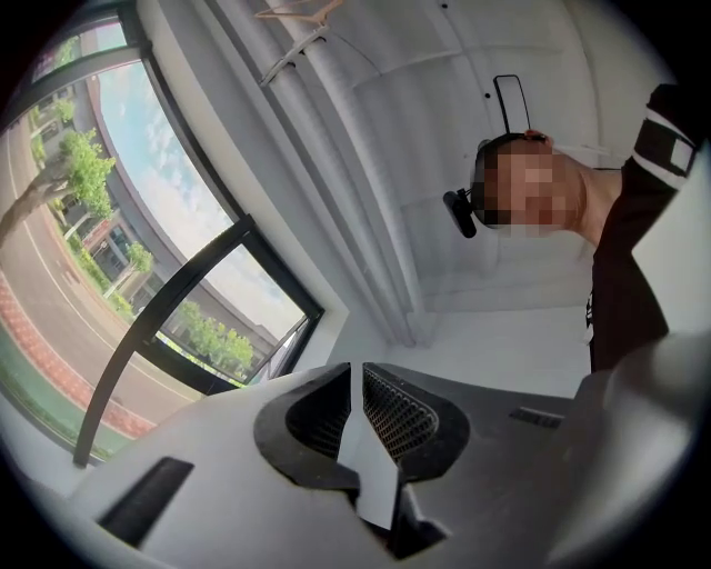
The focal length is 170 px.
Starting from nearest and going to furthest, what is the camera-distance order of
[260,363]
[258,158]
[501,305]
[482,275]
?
[258,158] < [260,363] < [501,305] < [482,275]

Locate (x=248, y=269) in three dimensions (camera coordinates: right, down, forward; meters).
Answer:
(-0.674, -0.084, 0.958)

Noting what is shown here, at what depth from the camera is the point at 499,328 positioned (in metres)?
1.514

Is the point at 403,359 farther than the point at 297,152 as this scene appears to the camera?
Yes

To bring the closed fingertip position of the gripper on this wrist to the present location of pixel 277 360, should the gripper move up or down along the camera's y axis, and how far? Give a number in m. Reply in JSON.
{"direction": "down", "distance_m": 0.535}

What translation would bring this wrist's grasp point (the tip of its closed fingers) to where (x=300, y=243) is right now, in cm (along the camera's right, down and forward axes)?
(-31.1, -27.0, 78.9)

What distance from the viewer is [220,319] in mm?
802

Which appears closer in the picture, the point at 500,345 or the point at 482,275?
the point at 500,345

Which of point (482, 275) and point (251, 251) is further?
point (482, 275)

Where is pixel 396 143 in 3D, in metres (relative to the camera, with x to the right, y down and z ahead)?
(0.442, -1.496, 1.477)

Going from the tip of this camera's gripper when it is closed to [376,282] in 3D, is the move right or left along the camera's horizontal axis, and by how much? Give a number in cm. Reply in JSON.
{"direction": "right", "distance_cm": 15.4}

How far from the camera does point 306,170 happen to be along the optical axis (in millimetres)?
804

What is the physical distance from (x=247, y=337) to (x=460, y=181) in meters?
2.463

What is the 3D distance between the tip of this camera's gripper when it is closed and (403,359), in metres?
1.984

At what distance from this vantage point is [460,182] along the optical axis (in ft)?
5.074

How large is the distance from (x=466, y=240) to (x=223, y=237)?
2560 mm

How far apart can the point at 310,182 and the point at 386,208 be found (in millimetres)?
451

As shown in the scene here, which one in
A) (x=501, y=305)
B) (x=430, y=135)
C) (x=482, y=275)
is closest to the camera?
(x=430, y=135)

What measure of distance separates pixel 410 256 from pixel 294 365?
109.9 cm

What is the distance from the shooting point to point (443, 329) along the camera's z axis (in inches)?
73.36

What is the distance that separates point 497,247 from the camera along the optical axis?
1873mm

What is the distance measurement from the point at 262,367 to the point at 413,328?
1.411 m

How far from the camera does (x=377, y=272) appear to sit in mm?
1169

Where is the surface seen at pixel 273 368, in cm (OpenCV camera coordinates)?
(-58.9, 62.4, 107.6)

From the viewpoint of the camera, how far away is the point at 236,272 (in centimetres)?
89.1

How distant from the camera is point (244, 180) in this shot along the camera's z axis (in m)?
0.683

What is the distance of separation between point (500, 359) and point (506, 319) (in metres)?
0.508
